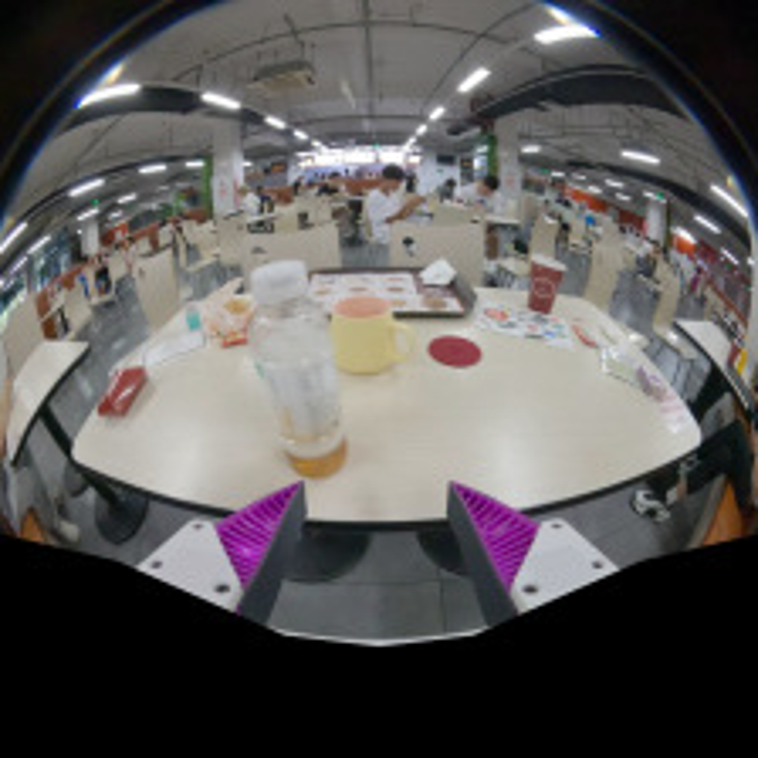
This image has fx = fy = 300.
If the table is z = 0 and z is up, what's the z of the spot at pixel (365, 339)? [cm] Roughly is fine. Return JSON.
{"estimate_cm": 6}
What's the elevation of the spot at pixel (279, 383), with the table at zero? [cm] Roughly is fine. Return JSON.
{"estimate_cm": 13}
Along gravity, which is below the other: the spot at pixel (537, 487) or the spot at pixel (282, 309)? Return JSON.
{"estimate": "spot at pixel (537, 487)"}
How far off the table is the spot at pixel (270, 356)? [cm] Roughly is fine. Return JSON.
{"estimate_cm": 15}
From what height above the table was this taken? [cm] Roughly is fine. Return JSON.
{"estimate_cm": 26}
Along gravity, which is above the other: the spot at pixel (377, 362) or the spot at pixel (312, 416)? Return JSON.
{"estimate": "spot at pixel (312, 416)"}
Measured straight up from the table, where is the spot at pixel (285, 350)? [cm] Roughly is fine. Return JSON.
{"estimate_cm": 16}
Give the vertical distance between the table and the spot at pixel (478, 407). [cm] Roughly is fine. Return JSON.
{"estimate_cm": 0}
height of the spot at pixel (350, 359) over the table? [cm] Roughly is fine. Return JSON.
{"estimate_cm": 3}
